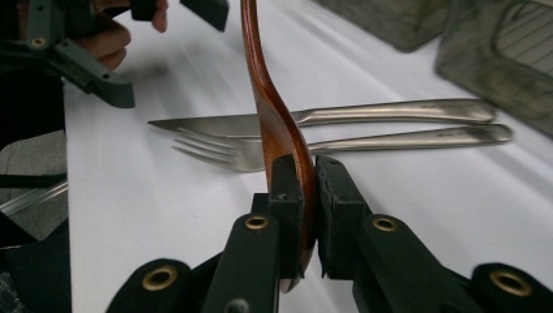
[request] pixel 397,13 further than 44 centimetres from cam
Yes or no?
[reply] no
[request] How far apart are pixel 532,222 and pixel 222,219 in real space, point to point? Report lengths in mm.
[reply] 152 millimetres
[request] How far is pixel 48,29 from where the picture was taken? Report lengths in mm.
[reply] 154 millimetres, roughly.
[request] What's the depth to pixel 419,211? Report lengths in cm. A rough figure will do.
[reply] Roughly 14 centimetres from the viewpoint.
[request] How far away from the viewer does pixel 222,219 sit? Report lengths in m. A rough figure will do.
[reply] Maybe 0.16 metres.
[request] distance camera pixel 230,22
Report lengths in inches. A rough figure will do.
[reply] Somewhere near 12 inches.
